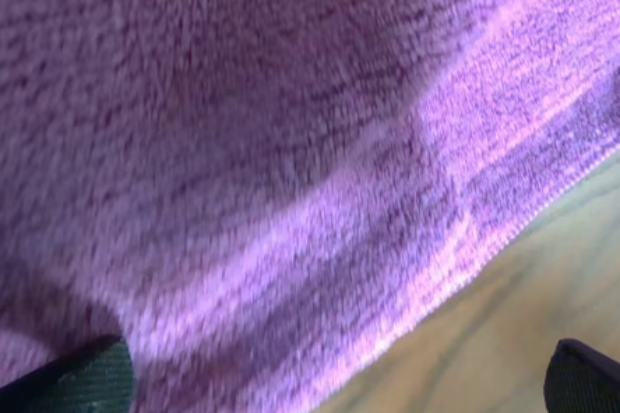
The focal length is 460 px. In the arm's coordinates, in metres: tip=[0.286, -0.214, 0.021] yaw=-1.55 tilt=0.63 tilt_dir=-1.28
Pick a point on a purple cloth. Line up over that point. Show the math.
Purple cloth: at (229, 143)
Spot straight below the gripper: (281, 316)
Error right in the image ≈ -0.008 m
Error up in the image ≈ 0.043 m
Image right, in the arm's axes = (cos(yaw), sin(yaw)) = (cos(-1.55), sin(-1.55)) = (0.021, -1.000)
Image up, in the arm's axes = (-sin(yaw), cos(yaw)) = (1.000, 0.021)
Move = error right · image right + error up · image up = -0.008 · (0.021, -1.000) + 0.043 · (1.000, 0.021) = (0.043, 0.009) m
New position = tip + move = (0.286, -0.214) + (0.043, 0.009) = (0.329, -0.205) m
Distance to move = √(0.043² + 0.009²) = 0.044 m
Lined up before moving (within 0.02 m)? 0.044 ≥ 0.02, so no
